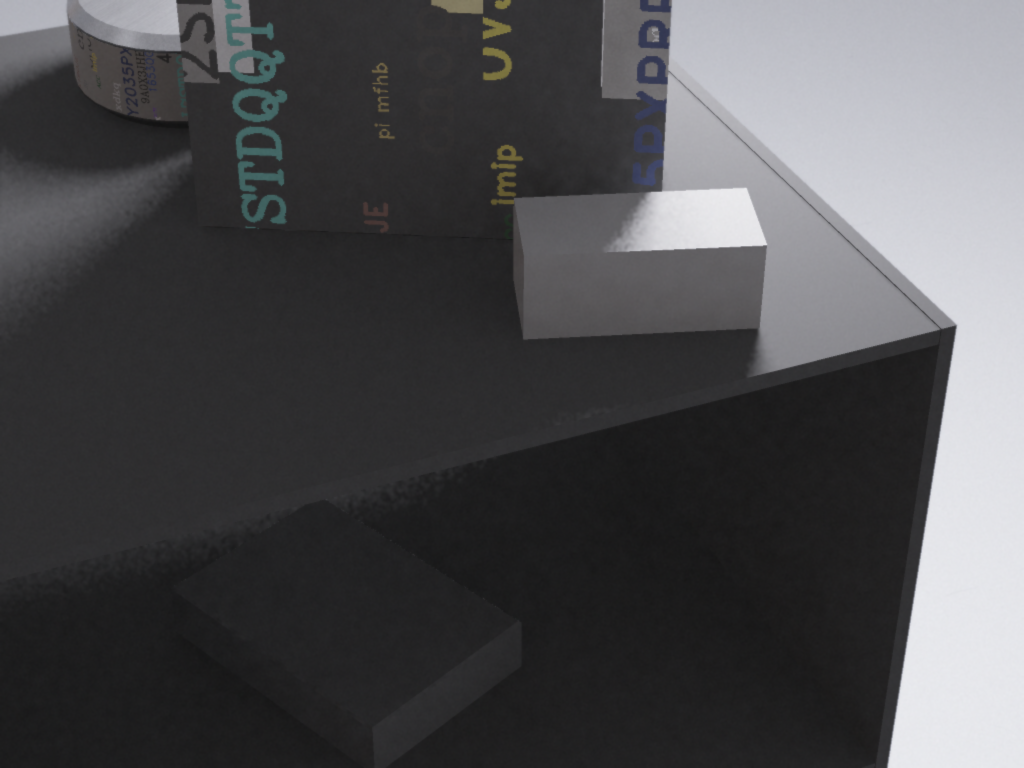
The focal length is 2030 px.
Which is closer to where the photo was taken from, the block near [638, 263] or the spot at [95, 585]? The block near [638, 263].
Does the spot at [175, 288] sit beyond the 40 inches mark from the camera? No.
what is distance of the spot at [56, 10] to the camera
Measure in inches. 79.8 inches.
How far is the block near [638, 263] to the spot at [363, 152]? Measure in inches. 3.9 inches.
Tell me the distance between the spot at [56, 10] and the spot at [175, 288]. Measure in inches. 59.1 inches.
Does the spot at [318, 387] fall at a range of less than 11 inches from the camera? No.
What is the distance between the camera and the spot at [752, 311]? Measure in inches. 23.2 inches.
